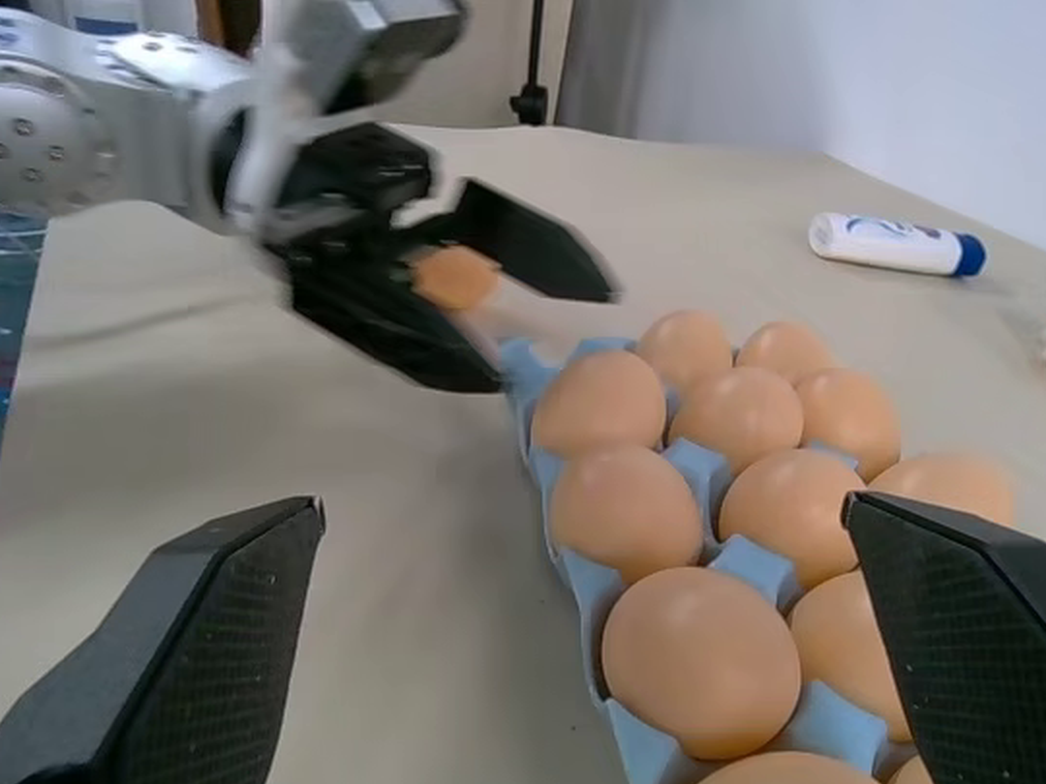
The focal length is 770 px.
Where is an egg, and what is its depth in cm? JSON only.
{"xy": [700, 655], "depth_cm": 17.0}
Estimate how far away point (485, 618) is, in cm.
22.7
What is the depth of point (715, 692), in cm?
16.6
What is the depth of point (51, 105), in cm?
24.7
